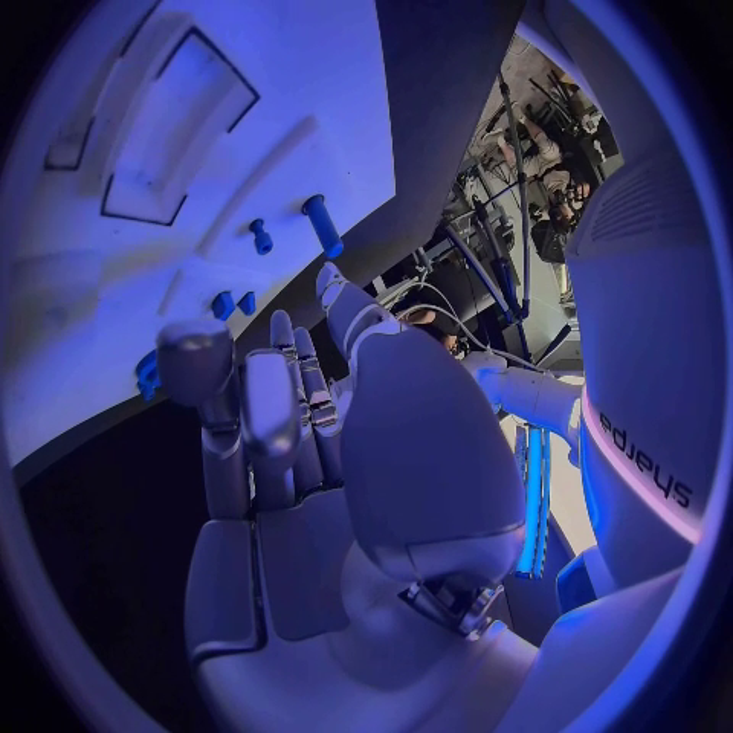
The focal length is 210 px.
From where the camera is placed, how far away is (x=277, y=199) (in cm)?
12.4

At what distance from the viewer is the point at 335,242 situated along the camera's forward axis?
0.484 feet

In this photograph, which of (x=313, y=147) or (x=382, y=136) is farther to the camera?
(x=382, y=136)

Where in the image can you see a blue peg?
(322, 225)

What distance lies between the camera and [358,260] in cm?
39.5

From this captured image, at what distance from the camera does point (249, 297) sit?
0.209 m

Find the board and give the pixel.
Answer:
(292, 92)

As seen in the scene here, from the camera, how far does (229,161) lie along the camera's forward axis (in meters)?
0.078

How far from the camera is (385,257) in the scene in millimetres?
492

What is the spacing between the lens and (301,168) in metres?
0.114

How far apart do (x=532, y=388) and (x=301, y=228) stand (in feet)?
1.510

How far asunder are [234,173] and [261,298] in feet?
0.610

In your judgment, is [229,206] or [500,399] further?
[500,399]

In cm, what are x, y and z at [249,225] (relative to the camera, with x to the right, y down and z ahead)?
(-8.4, -8.5, 12.8)

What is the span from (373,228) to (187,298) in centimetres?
26.5

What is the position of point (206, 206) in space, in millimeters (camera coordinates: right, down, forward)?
(-96, -80, 92)

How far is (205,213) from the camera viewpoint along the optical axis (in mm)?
95

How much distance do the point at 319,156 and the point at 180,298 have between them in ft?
0.492
